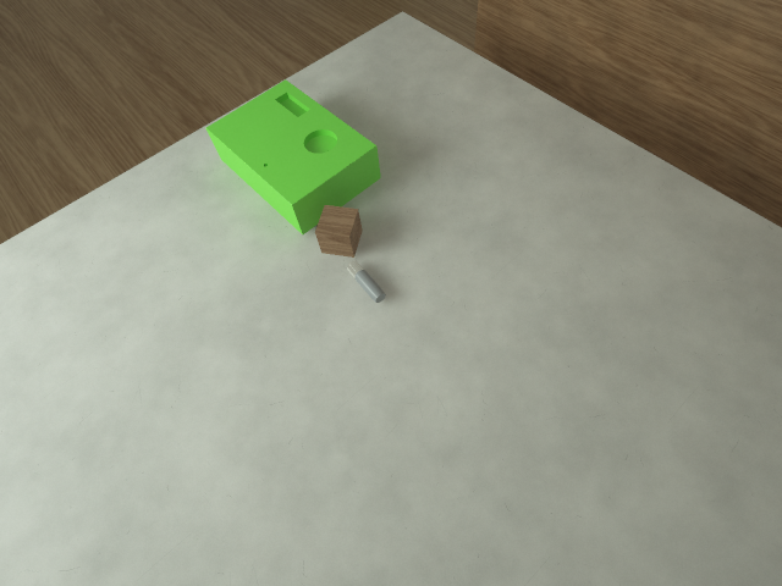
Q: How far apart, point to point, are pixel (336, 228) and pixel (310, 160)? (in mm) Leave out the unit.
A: 88
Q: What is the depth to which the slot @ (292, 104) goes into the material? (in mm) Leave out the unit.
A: 8
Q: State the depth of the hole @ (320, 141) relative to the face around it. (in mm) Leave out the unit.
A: 8
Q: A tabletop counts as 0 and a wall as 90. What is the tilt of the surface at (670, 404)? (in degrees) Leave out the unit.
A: 0
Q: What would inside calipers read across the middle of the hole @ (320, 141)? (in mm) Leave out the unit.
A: 36
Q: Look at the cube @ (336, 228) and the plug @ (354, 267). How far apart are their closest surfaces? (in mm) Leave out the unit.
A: 11
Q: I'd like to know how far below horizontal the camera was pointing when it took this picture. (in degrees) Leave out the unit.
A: 59
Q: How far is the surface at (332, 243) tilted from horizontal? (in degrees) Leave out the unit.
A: 90
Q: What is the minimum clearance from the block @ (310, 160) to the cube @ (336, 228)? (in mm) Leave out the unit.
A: 13
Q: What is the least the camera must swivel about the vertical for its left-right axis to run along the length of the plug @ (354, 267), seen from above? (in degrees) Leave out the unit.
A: 53
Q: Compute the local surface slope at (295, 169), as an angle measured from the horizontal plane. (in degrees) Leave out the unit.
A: 0
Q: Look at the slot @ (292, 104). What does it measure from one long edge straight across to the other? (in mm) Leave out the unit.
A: 18
